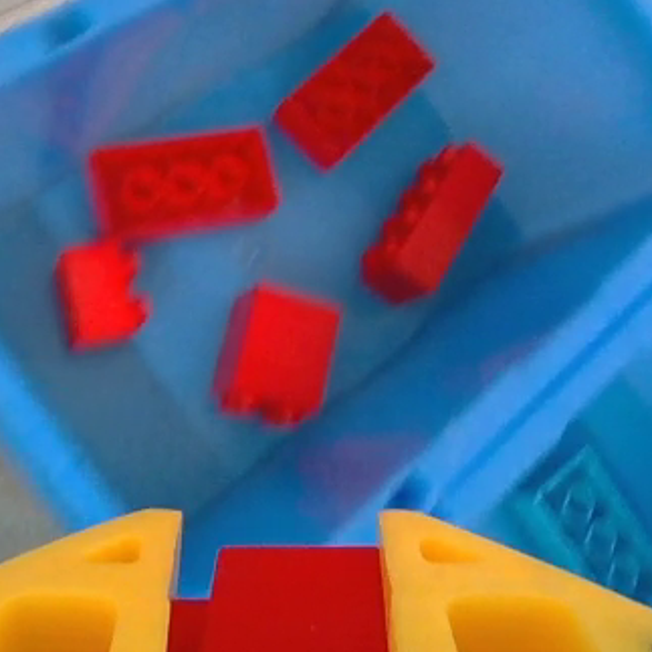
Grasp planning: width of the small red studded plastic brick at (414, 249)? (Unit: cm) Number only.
3.0

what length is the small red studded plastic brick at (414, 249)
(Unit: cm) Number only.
7.0

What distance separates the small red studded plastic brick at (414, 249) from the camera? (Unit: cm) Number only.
29.6

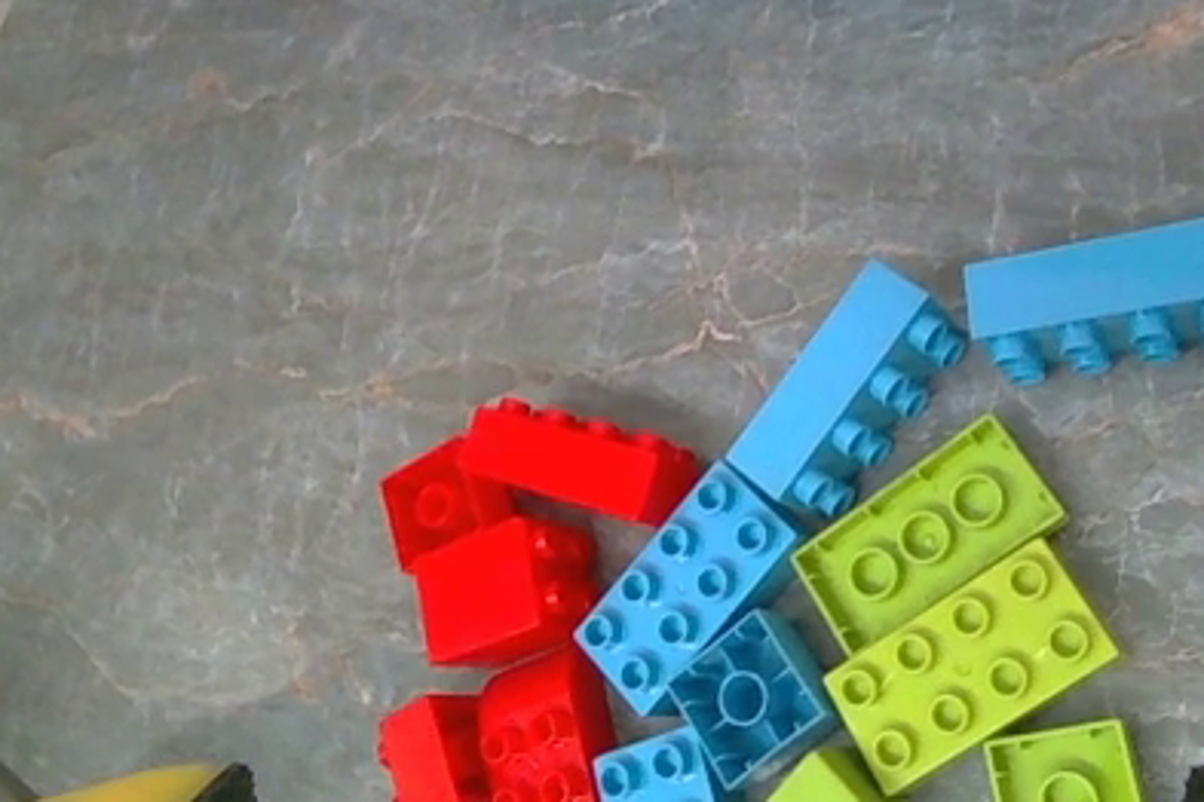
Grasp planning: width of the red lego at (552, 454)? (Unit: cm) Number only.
2.4

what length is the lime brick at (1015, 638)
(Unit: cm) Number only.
6.3

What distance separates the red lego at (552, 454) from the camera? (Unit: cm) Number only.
33.2

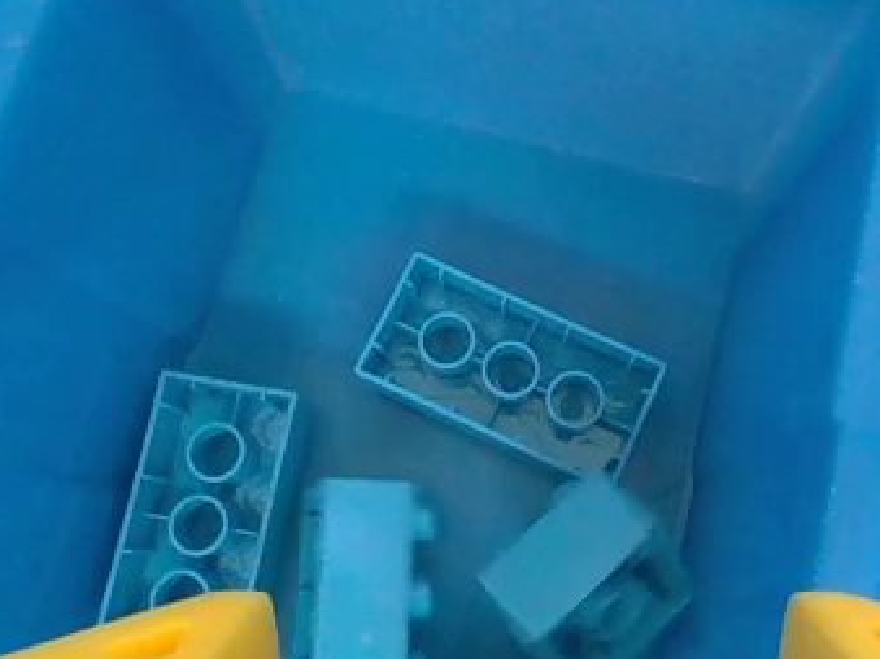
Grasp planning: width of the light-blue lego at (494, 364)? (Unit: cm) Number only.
3.2

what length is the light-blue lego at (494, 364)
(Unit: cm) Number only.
6.5

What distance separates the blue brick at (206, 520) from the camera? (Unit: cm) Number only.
22.4

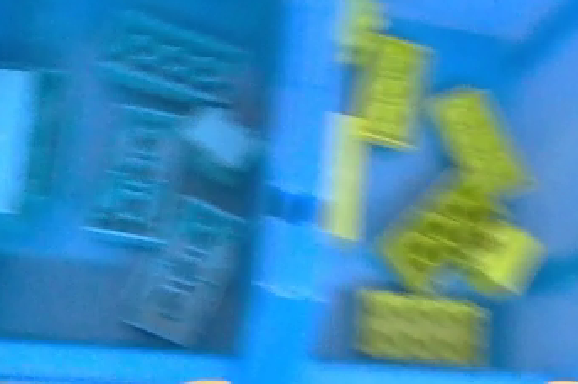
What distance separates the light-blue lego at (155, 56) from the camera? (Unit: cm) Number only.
33.4

